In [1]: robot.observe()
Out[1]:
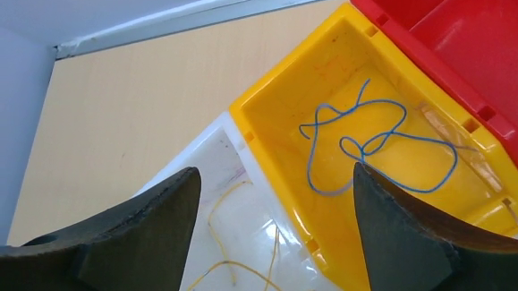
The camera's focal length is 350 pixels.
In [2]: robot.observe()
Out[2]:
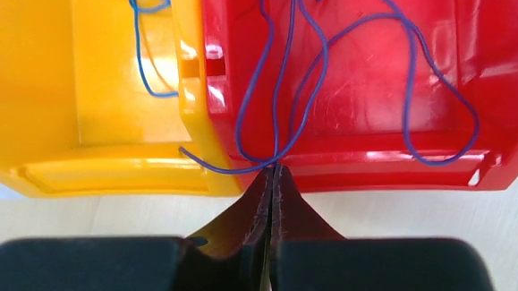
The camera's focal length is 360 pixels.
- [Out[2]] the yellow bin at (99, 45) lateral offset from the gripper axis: Left: 10.8 cm
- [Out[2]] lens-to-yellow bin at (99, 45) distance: 21.1 cm
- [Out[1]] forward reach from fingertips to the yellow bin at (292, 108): 12.3 cm
